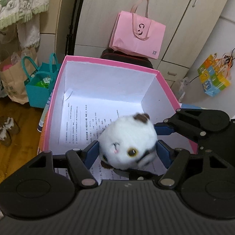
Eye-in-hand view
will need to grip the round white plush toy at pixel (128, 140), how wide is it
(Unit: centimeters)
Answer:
6.5 cm.
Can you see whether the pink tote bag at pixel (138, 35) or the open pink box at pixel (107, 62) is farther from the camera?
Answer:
The pink tote bag.
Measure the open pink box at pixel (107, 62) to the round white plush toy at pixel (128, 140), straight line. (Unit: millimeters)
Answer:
180 mm.
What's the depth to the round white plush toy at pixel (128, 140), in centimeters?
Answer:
13.1 cm.
